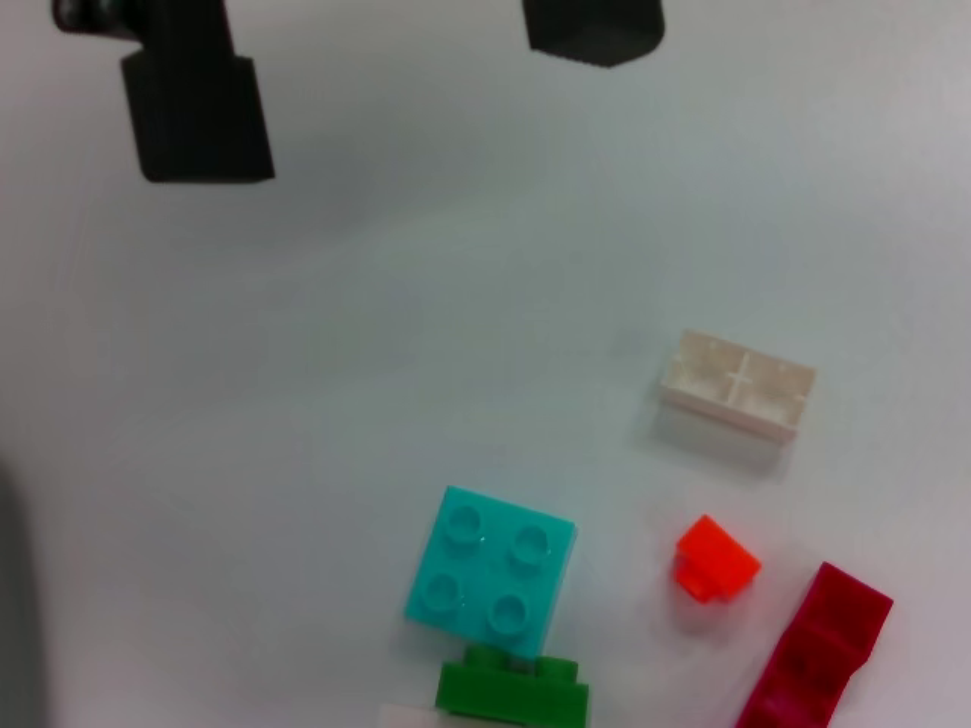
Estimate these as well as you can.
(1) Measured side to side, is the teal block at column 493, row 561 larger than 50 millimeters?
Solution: no
